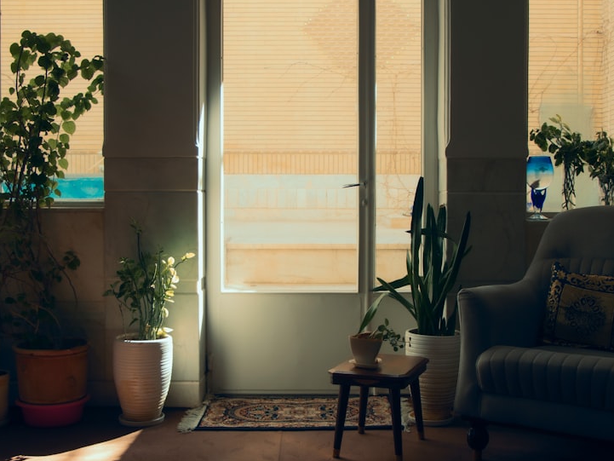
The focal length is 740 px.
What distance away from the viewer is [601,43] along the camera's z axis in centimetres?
392

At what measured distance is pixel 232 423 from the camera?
3436 mm

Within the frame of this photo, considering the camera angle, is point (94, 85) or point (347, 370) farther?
point (94, 85)

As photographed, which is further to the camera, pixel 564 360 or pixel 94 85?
pixel 94 85

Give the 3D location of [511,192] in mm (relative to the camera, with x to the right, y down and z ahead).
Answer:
(1028, -193, 3699)

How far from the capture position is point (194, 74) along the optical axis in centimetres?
368

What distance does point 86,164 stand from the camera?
12.6ft

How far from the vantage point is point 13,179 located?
3560 mm

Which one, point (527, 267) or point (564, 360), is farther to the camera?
point (527, 267)

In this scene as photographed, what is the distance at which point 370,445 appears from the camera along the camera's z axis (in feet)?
10.2

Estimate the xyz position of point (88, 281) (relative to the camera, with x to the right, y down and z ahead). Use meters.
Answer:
(-1.10, 0.26, 3.76)

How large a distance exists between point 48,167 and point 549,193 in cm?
254

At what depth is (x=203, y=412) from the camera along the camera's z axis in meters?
3.62

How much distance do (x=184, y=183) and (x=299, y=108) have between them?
745 mm

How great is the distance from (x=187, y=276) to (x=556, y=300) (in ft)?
5.73

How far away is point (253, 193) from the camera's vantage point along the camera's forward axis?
12.9ft

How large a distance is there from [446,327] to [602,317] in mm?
766

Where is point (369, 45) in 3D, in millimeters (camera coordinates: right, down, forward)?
(329, -975, 3917)

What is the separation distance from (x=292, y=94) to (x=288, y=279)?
98cm

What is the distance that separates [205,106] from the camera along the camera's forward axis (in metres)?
3.90

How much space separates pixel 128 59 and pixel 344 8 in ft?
3.79
